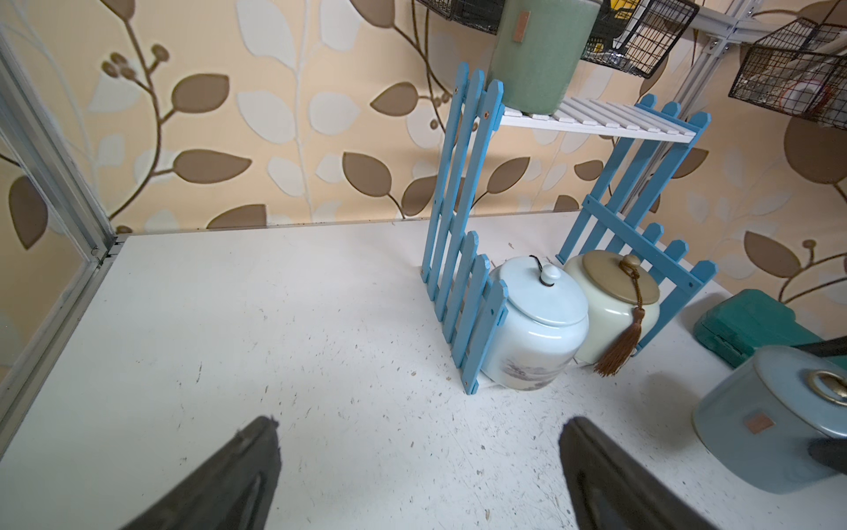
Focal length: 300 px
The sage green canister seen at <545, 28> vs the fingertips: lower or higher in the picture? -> higher
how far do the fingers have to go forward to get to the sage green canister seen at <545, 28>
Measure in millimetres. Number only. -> 231
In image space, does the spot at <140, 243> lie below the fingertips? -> no
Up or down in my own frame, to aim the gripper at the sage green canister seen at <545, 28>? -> up
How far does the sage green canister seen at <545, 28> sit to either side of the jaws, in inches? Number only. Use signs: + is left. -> -3.9
